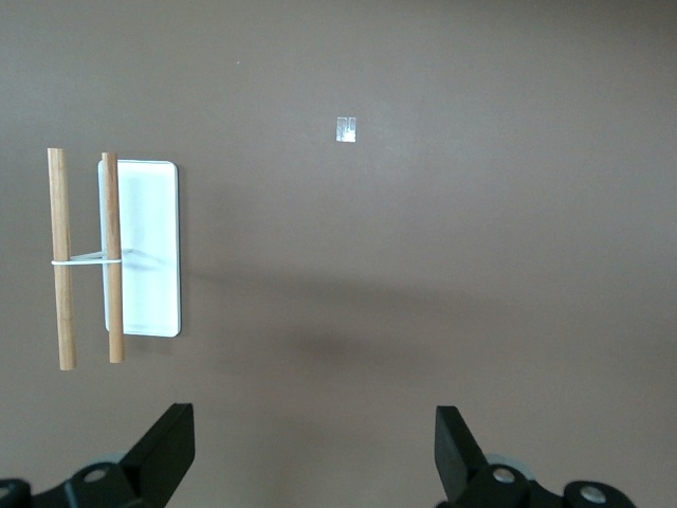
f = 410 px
Give me the depth of the spot at (98, 200). I need it in centimeters. Return JSON. Answer: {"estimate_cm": 55.8}
What is the true 3D distance from the spot at (322, 297) to the spot at (116, 271), in centimeters? Return JSON. Answer: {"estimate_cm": 25.0}
Checking: how far is the spot at (342, 259) from my camera right now, in centimeters? Return JSON. Answer: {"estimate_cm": 54.7}
closer one? the spot at (304, 450) / the spot at (116, 271)
Return JSON. Answer: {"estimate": "spot at (116, 271)"}
Work out how far the spot at (208, 169) is from the camera's viewpoint. I need it in centimeters. Return JSON. Answer: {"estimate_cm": 54.2}
